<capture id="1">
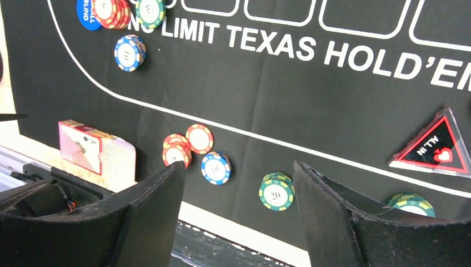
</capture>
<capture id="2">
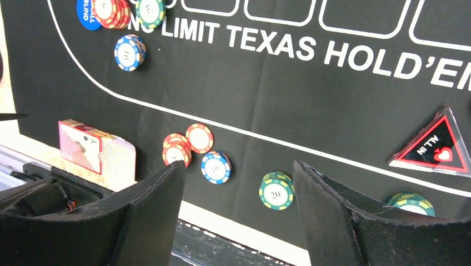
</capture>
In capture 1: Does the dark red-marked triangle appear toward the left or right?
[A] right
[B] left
A
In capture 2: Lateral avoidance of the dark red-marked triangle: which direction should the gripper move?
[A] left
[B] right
A
